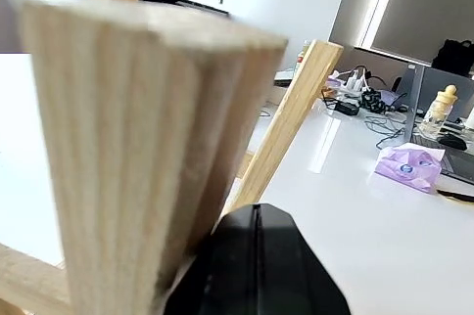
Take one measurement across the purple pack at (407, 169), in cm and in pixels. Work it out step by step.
Real size ≈ 9.0 cm
Endpoints: (403, 184), (414, 145)
Apparent size = √((414 - 403)² + (184 - 145)²) = 41 px
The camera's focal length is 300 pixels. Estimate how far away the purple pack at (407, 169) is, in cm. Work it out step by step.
Distance = focal length · real size / apparent size = 300 · 9.0 / 41 = 65.9 cm
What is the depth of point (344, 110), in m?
1.153
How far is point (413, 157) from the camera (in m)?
0.647
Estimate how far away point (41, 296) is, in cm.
10.0
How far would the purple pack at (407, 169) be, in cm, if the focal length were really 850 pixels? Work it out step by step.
Distance = focal length · real size / apparent size = 850 · 9.0 / 41 = 186.6 cm
